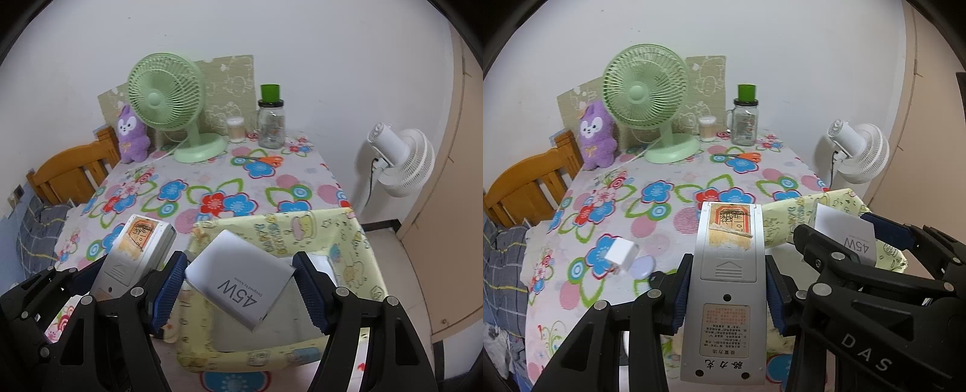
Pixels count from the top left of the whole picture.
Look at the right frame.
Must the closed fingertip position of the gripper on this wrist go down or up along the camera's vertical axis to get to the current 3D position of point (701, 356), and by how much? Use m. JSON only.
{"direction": "down", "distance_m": 0.038}

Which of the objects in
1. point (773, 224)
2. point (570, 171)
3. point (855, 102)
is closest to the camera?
point (773, 224)

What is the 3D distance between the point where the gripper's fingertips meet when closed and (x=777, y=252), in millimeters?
159

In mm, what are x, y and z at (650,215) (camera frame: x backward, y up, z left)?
(-337, -10, 146)

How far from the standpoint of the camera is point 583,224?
1.043 ft

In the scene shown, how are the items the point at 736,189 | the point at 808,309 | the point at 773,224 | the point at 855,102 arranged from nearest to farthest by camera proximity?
the point at 808,309, the point at 773,224, the point at 736,189, the point at 855,102

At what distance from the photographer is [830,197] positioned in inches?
9.22

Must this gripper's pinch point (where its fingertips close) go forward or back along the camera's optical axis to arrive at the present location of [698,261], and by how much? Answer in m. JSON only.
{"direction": "back", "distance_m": 0.026}

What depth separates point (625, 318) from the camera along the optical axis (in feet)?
0.20

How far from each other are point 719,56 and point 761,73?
156mm

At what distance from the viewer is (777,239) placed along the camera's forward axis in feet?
0.84

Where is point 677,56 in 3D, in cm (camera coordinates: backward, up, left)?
(-26.7, 31.0, 9.8)

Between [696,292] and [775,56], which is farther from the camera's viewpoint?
[775,56]

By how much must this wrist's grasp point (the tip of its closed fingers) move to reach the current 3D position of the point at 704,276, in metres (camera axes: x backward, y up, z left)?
(0.032, -0.002, 0.013)

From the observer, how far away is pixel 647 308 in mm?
65

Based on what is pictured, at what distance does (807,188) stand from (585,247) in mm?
489

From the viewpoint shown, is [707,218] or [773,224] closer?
[707,218]

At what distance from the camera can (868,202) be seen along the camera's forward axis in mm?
1061

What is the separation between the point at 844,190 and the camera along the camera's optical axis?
0.24 metres

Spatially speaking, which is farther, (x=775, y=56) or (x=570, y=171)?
(x=570, y=171)

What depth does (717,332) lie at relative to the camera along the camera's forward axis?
79 millimetres

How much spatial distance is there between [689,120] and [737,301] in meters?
0.61

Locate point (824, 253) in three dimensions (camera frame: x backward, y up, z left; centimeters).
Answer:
(-8.7, -2.2, -5.2)

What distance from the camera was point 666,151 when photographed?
0.48 metres

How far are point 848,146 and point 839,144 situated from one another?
40 mm

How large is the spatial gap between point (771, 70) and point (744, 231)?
0.64 meters

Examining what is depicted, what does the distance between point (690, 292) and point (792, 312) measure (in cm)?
5.4
